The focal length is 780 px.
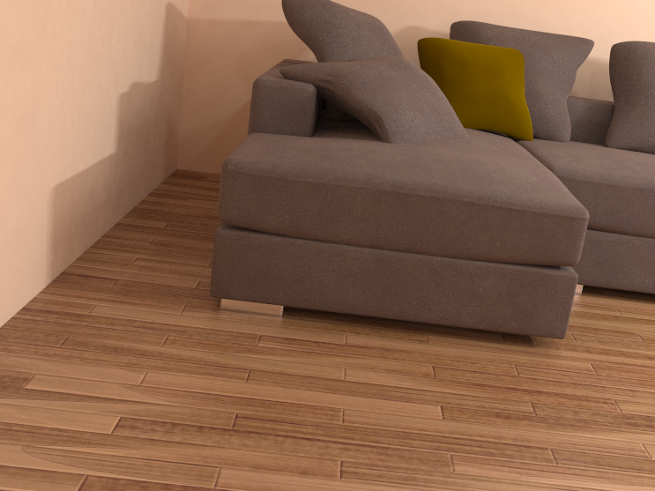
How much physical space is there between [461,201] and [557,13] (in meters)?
2.32

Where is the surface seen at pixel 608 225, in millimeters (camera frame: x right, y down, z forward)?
(1194, -86, 3268)

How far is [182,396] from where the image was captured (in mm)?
2192

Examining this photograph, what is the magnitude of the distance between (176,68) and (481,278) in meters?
2.46

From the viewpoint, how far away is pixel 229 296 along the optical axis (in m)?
2.75

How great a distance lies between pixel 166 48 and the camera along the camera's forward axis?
409 cm

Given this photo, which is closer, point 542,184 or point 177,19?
point 542,184

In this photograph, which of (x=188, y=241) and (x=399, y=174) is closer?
(x=399, y=174)

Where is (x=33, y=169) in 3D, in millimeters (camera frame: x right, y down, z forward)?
(-944, -245, 2556)

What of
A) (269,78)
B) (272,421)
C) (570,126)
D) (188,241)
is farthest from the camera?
(570,126)

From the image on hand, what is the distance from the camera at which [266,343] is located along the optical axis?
2.57 meters

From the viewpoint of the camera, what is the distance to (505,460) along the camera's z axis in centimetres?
206

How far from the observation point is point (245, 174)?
261 cm

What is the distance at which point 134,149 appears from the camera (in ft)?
12.3

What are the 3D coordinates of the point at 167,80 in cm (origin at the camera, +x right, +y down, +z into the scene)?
(-86, -89, 421)

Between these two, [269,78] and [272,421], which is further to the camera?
[269,78]

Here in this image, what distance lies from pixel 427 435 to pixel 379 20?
2567mm

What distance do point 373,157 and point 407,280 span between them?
46 centimetres

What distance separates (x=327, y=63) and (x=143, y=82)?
3.22 ft

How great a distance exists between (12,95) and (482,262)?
158cm

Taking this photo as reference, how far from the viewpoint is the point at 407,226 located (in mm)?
2641

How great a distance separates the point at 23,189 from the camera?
2494mm

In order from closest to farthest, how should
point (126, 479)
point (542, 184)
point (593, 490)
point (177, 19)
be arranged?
point (126, 479), point (593, 490), point (542, 184), point (177, 19)
